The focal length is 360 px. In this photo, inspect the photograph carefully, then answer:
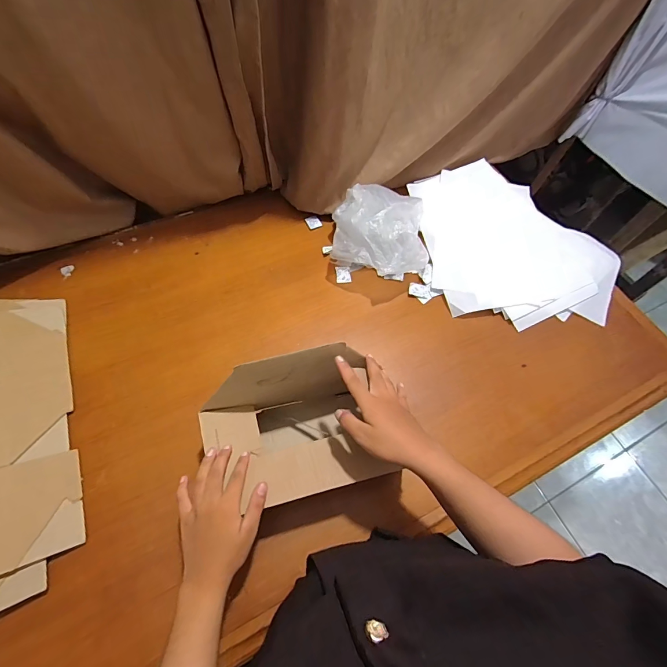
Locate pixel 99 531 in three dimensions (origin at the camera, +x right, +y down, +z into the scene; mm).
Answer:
(-328, 278, 500)

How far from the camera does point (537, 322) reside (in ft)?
2.27

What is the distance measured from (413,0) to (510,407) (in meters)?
0.66

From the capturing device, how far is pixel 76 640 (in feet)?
1.46

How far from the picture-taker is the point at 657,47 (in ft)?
2.48

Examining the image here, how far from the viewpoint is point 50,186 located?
1.972 feet

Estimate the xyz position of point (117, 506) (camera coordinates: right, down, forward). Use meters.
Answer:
(-0.314, 0.253, 0.517)

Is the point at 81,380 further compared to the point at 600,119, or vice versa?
the point at 600,119

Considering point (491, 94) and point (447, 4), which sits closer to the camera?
point (447, 4)

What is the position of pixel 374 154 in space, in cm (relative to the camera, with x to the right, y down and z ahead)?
(8.2, -36.1, 71.6)

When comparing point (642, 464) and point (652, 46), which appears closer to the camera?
point (652, 46)

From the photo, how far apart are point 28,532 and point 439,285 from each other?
1037 millimetres

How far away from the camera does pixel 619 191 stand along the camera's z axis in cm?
123.1

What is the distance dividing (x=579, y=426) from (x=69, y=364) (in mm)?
873

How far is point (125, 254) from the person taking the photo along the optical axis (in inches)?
28.37

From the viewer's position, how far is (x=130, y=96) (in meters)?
0.52

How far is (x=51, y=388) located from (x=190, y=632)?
17.31 inches

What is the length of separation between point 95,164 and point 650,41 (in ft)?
3.71

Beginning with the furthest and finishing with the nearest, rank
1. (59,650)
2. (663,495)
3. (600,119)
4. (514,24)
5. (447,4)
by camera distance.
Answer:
(663,495), (600,119), (514,24), (447,4), (59,650)

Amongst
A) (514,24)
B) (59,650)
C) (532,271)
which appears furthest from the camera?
(532,271)

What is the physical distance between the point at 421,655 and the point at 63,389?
24.52 inches

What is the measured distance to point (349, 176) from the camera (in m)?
0.71

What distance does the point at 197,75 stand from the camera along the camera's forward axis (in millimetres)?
535
